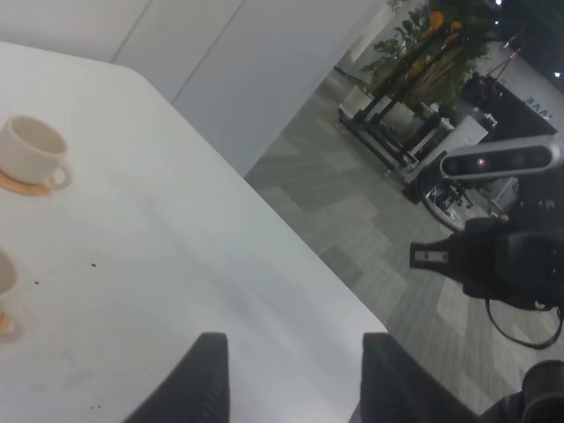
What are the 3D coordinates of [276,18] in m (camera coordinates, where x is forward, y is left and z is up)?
(1.498, 0.014, 0.531)

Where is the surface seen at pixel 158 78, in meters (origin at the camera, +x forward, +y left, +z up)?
(1.258, 0.288, 0.306)

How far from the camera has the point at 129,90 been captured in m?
0.851

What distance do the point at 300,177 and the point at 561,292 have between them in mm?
3141

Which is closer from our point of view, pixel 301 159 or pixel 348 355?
pixel 348 355

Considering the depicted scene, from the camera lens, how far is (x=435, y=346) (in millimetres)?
2863

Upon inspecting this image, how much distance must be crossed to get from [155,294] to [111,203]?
128 mm

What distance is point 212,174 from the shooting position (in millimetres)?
820

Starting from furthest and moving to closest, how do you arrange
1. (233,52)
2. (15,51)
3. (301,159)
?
(301,159) > (233,52) > (15,51)

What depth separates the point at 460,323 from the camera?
333.3 centimetres

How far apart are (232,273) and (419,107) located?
5205 mm

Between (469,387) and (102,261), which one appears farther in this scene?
(469,387)

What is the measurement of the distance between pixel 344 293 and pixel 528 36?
528.3cm

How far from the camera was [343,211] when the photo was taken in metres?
3.557

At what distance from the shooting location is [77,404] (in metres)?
0.371

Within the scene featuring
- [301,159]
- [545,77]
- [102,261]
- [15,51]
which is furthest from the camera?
[545,77]

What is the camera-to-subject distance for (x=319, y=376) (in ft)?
1.953

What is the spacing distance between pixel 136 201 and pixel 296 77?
1342 millimetres

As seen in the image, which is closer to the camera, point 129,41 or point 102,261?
point 102,261

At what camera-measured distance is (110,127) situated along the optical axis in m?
0.720

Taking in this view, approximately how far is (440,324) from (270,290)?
267.3 centimetres

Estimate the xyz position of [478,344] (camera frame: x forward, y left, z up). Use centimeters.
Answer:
(330.2, -120.6, -81.9)

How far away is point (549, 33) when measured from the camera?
5.160m
